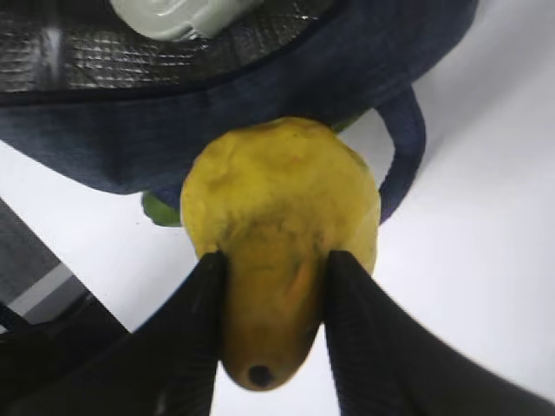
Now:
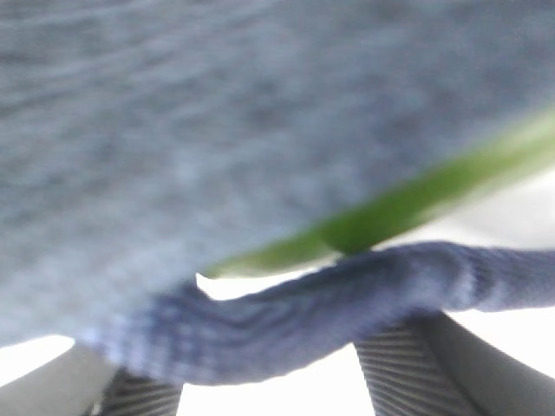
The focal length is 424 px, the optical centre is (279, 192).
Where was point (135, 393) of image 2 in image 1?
on the gripper
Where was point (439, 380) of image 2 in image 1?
on the gripper
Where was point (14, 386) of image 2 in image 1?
on the gripper
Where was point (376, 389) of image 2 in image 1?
on the gripper
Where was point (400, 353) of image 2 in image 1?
on the gripper
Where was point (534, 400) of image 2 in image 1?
on the gripper
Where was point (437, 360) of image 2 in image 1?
on the gripper
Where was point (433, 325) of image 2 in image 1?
on the gripper
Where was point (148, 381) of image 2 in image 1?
on the gripper
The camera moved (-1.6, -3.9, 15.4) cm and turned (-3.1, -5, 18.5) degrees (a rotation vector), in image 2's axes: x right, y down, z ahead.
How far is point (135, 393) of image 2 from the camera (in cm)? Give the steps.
In image 1: it moves with the camera, so can't triangulate
Depth ~ 6.9 cm
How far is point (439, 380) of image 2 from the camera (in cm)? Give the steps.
In image 1: it moves with the camera, so can't triangulate
Depth ~ 6.6 cm
